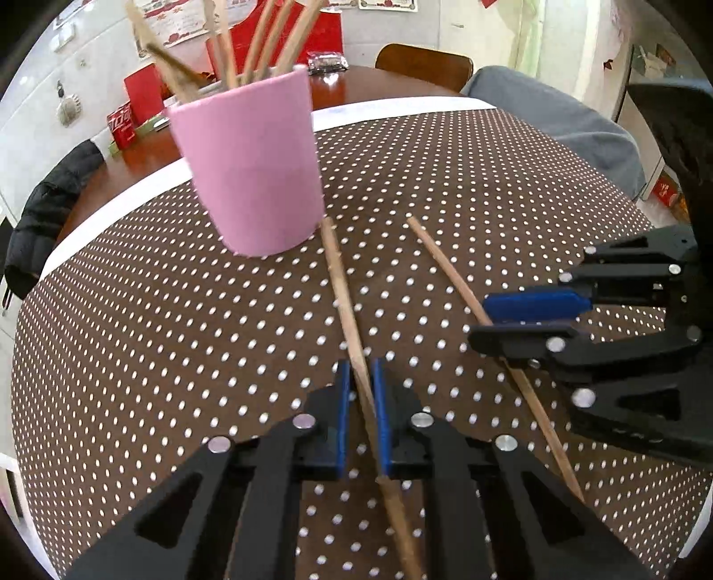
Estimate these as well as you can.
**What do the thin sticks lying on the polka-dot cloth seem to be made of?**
Wood

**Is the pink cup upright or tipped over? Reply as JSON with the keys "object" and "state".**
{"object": "pink cup", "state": "upright"}

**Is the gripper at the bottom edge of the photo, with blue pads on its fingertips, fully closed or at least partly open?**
Partly open, around a stick

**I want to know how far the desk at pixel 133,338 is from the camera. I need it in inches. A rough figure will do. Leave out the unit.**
6

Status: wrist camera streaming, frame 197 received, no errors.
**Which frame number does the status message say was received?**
Frame 197

